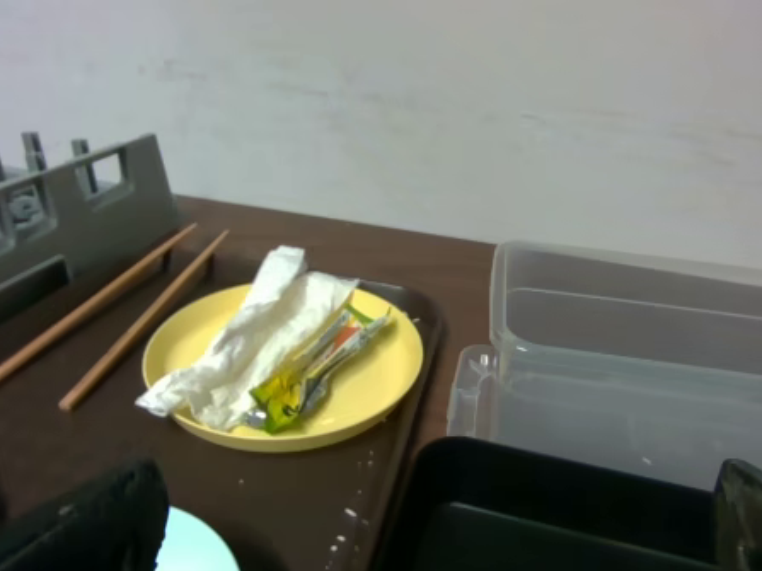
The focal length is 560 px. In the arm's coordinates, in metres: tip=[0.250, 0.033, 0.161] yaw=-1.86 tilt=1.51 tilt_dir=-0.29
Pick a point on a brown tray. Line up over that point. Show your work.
Brown tray: pixel (386, 478)
Going straight down, the gripper lands: below the image
Offset right in the image ≈ -0.021 m
Offset up in the image ≈ 0.161 m
Image right, in the arm's axes = (cos(yaw), sin(yaw)) = (cos(-1.86), sin(-1.86)) = (-0.285, -0.958)
Image up, in the arm's axes = (-sin(yaw), cos(yaw)) = (0.958, -0.285)
Move = offset right × image right + offset up × image up = -0.021 × (-0.285, -0.958) + 0.161 × (0.958, -0.285) = (0.160, -0.026) m
Target = tip + move = (0.250, 0.033) + (0.160, -0.026) = (0.410, 0.007) m
Distance to move = √(0.160² + (-0.026)²) = 0.162 m
Lined up to begin with (within 0.02 m)? 0.162 ≥ 0.02, so no
